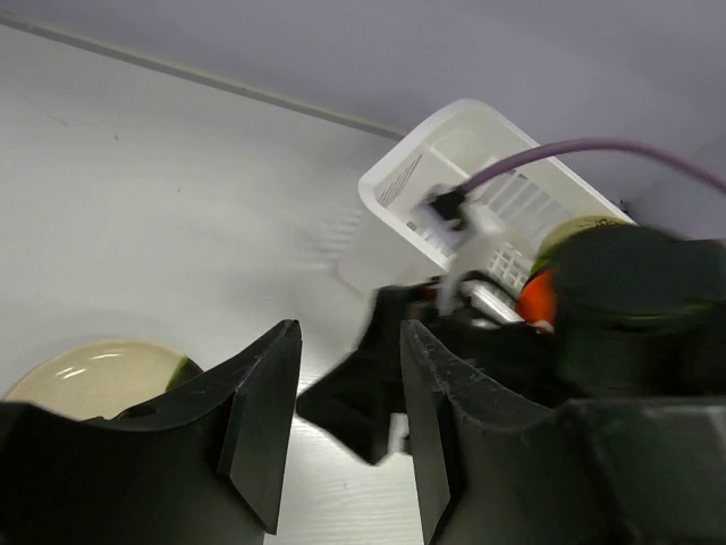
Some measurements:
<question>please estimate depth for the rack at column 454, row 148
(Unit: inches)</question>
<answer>About 24.3 inches.</answer>
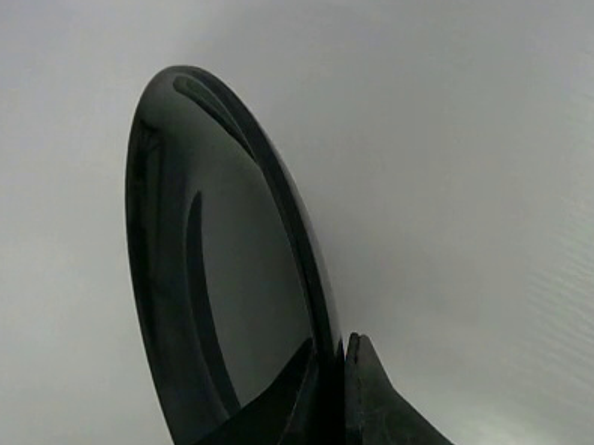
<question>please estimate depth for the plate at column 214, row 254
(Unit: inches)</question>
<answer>About 8.1 inches.</answer>
